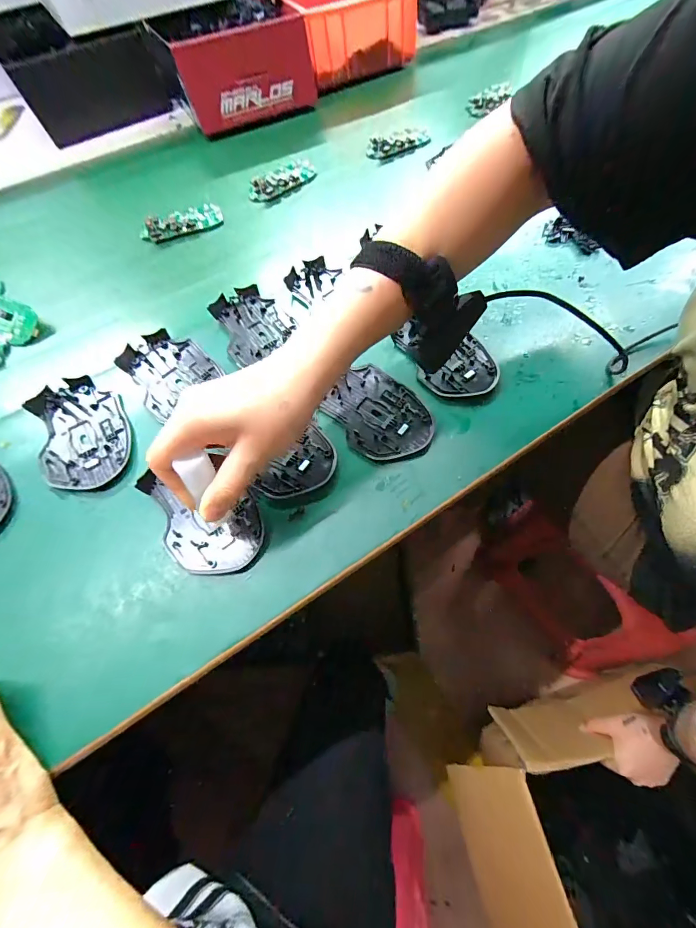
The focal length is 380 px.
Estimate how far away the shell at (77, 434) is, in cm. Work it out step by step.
Edges: (63, 380), (97, 491)
Physical span ≈ 10.3 cm
Span in pixels = sqrt((97 - 63)^2 + (491 - 380)^2) = 116 px
Depth = focal length * physical span / span in pixels = 380 * 10.3 / 116 = 33.7 cm
